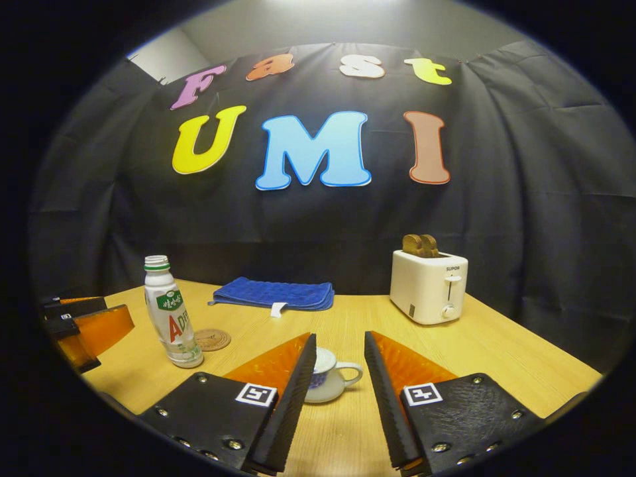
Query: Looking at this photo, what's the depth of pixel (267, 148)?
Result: Approx. 61.0 centimetres.
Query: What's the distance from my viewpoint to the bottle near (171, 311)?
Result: Approx. 21.5 centimetres.
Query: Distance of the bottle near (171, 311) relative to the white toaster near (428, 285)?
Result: Approx. 43.0 centimetres.
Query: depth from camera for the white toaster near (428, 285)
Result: Approx. 35.9 centimetres.
